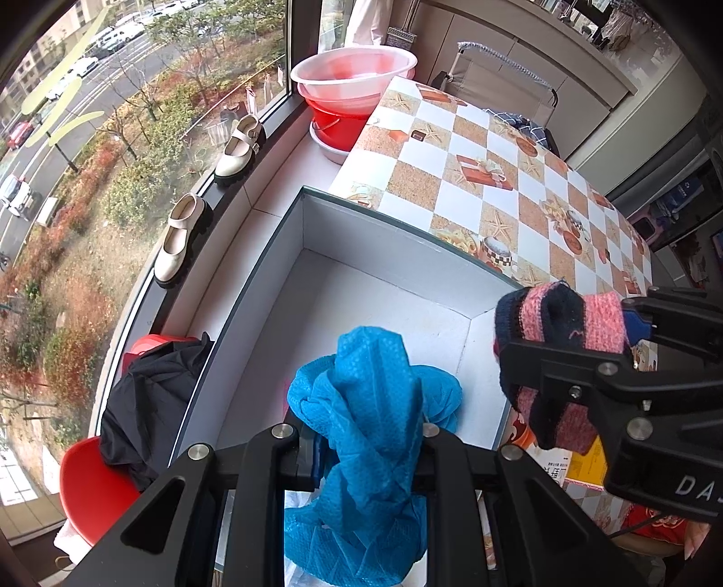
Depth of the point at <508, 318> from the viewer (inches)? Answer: Estimated at 4.0 in.
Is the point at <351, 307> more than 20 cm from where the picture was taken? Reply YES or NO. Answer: YES.
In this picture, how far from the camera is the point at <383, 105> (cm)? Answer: Somewhere near 37.3 cm.
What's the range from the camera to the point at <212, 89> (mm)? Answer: Around 1593 mm.
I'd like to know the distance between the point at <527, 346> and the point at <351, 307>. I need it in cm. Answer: Best guess: 19.9 cm.
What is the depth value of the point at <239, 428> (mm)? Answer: The depth is 226 mm.
